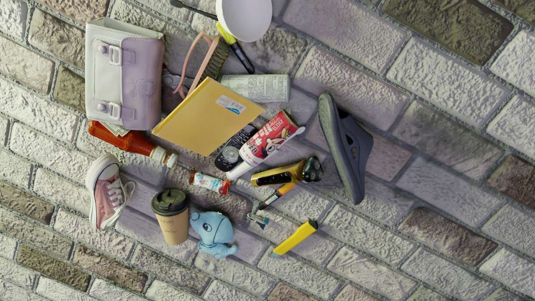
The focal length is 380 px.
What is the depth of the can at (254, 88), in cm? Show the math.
Opposite edges: (219, 81), (290, 81)
True size across the view: about 14.5 cm
Size in pixels = 290 - 219 = 71 px
Depth = focal length * true size / size in pixels = 380 * 14.5 / 71 = 77.6 cm
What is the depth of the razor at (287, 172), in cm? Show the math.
Opposite edges: (253, 186), (321, 164)
True size across the view: about 16.1 cm
Size in pixels = sqrt((321 - 253)^2 + (186 - 164)^2) = 71 px
Depth = focal length * true size / size in pixels = 380 * 16.1 / 71 = 86.2 cm
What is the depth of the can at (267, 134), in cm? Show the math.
Opposite edges: (246, 162), (293, 120)
True size across the view: about 13.5 cm
Size in pixels = sqrt((293 - 246)^2 + (162 - 120)^2) = 63 px
Depth = focal length * true size / size in pixels = 380 * 13.5 / 63 = 81.4 cm
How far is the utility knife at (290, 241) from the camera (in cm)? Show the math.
Opposite edges: (269, 256), (316, 221)
True size across the view: about 14.9 cm
Size in pixels = sqrt((316 - 269)^2 + (256 - 221)^2) = 59 px
Depth = focal length * true size / size in pixels = 380 * 14.9 / 59 = 96.0 cm
